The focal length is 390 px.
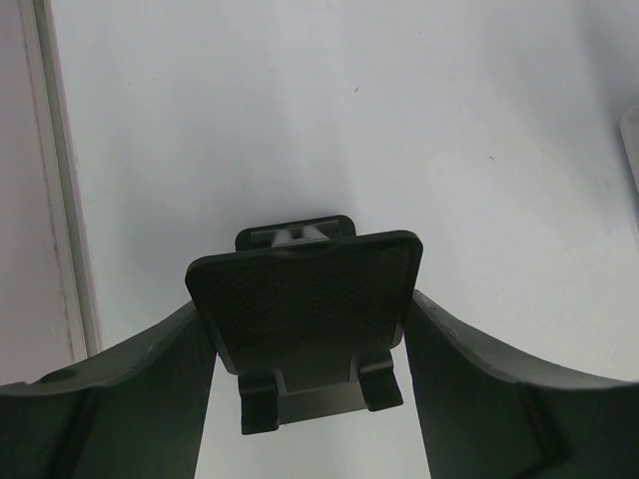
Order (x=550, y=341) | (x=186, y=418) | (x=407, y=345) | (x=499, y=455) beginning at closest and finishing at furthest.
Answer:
(x=499, y=455) → (x=186, y=418) → (x=407, y=345) → (x=550, y=341)

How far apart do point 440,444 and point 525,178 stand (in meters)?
0.192

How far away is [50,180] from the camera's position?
270mm

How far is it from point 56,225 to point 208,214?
115 mm

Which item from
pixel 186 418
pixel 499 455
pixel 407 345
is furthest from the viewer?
pixel 407 345

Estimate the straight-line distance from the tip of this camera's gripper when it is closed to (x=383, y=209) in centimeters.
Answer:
10.6

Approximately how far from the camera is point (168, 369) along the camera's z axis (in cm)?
8.7

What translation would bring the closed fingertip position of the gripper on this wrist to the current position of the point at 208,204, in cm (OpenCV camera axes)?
(-6.9, -4.2, 9.3)

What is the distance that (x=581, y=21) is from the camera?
0.789 feet

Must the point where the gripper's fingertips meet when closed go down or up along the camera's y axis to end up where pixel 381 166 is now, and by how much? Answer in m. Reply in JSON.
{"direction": "up", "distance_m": 0.065}

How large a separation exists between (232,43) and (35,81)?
0.152 meters

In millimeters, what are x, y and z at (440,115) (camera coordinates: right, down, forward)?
(73, -79, 241)

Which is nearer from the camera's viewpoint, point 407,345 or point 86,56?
point 407,345

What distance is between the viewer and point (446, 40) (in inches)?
9.52

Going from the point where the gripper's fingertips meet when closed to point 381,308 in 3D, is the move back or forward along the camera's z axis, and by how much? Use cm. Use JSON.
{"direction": "back", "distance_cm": 2.0}

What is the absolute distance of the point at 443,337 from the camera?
0.314 feet

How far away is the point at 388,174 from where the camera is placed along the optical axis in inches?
9.47

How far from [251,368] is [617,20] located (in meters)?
0.295

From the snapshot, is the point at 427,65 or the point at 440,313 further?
the point at 427,65

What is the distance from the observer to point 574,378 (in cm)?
6.2

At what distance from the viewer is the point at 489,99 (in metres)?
0.240

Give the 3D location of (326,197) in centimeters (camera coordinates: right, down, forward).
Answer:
(0.2, -2.8, 24.1)

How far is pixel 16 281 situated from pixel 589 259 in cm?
35.5

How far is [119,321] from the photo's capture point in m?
0.242

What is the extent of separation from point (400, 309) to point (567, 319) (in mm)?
164

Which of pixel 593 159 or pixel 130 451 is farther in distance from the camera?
pixel 593 159

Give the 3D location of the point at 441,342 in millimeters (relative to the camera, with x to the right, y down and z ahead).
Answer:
(30, 25, 98)
